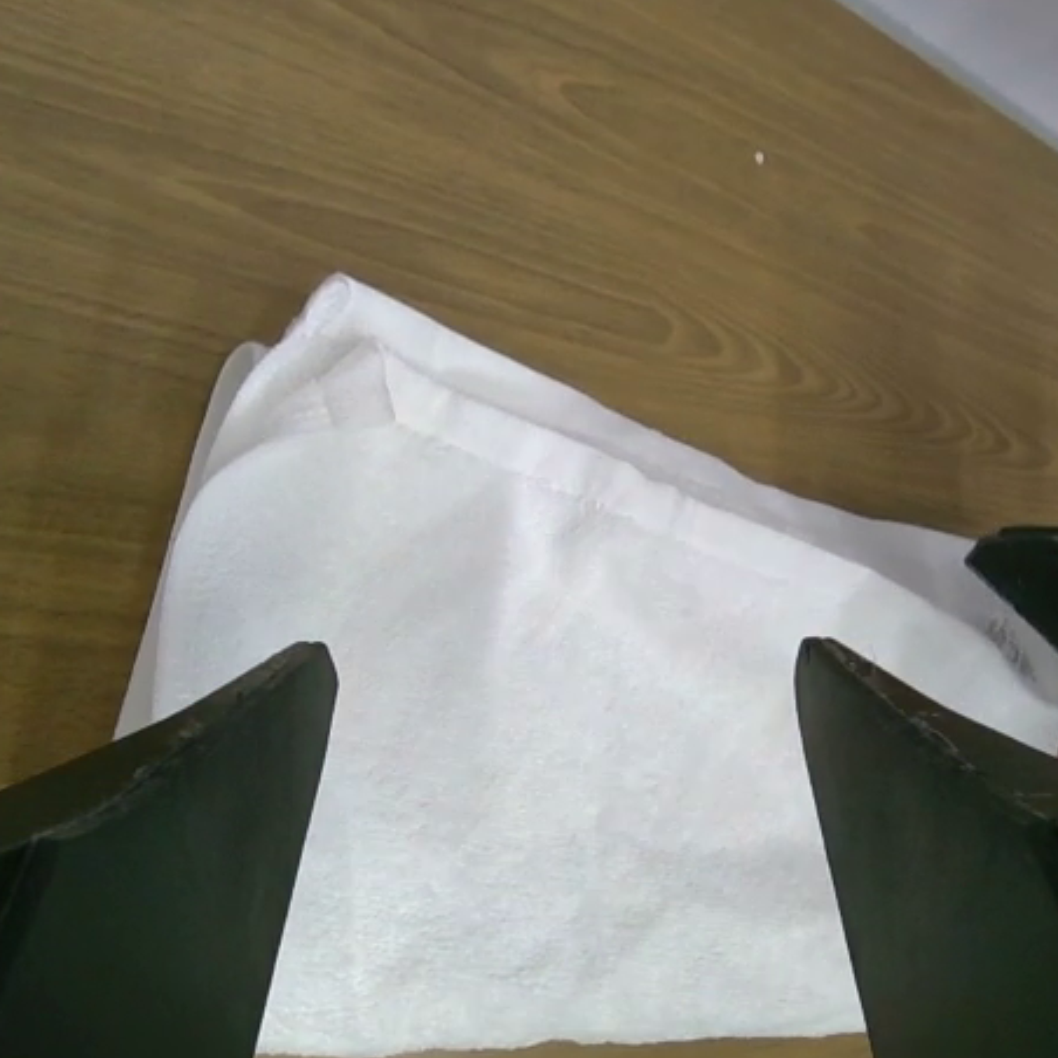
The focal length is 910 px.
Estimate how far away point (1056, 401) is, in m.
0.46
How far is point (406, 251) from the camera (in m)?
0.27
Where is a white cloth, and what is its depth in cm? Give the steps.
Position in the image: (567, 825)
Endpoints: (436, 1047), (690, 450)
Size in the image = sqrt((690 - 436)**2 + (1047 - 450)**2) = 649 px
Real size ~ 19.4 cm
Distance from the camera = focal length * real size / size in the image = 910 * 19.4 / 649 = 27.2 cm
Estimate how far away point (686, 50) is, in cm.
35.0
